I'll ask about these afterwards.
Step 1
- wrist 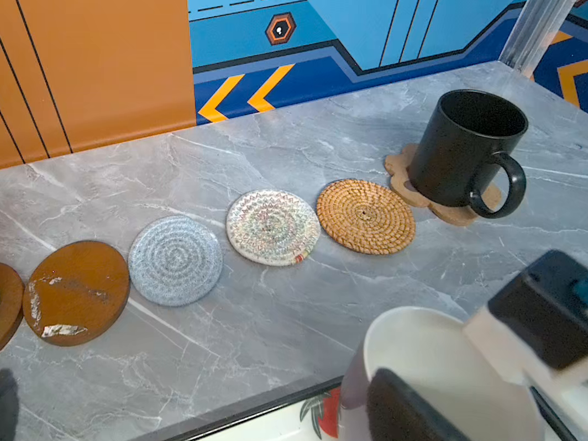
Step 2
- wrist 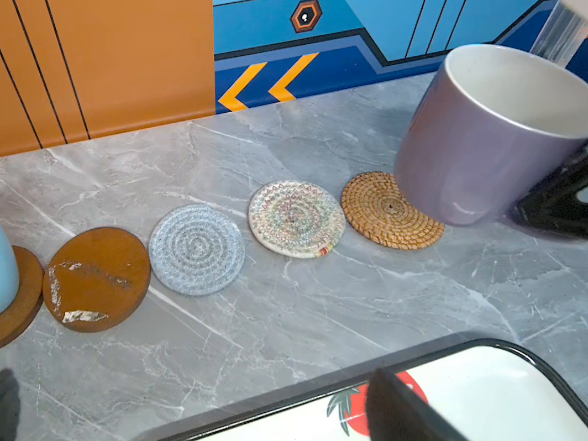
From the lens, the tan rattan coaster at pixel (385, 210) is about 46.5cm away.
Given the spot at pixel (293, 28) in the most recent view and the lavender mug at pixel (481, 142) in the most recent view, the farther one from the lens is the spot at pixel (293, 28) in the most recent view.
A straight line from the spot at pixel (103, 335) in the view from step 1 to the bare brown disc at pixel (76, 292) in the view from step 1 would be 5.2cm long.
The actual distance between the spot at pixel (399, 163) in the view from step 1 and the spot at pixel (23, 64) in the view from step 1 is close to 50.4cm.
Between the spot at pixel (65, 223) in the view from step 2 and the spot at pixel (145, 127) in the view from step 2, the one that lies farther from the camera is the spot at pixel (145, 127) in the view from step 2.
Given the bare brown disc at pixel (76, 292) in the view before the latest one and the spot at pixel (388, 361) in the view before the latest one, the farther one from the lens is the bare brown disc at pixel (76, 292) in the view before the latest one.
